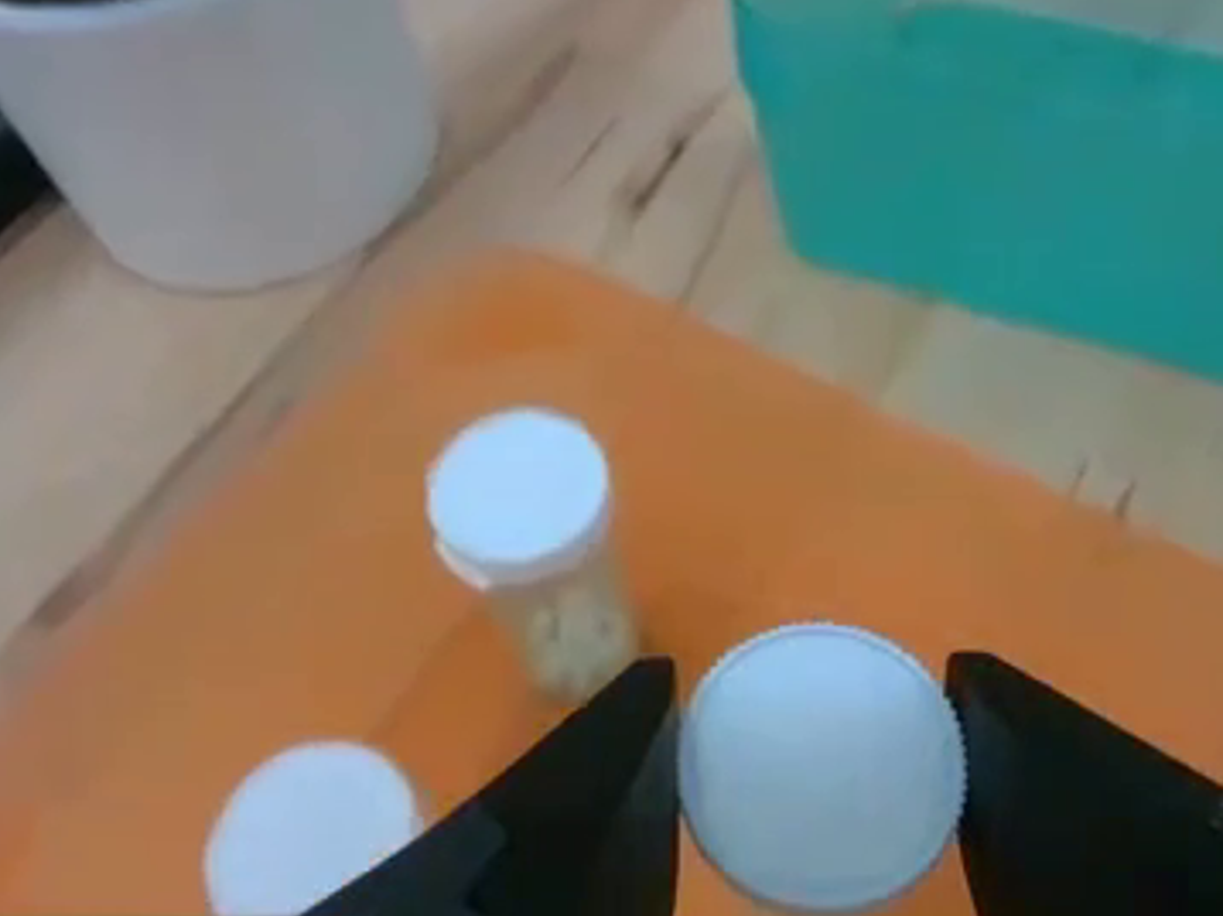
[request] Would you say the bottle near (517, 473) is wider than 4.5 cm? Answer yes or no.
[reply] No.
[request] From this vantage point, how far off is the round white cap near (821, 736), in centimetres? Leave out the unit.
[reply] 9.6
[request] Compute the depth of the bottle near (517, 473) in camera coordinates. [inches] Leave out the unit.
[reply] 6.3
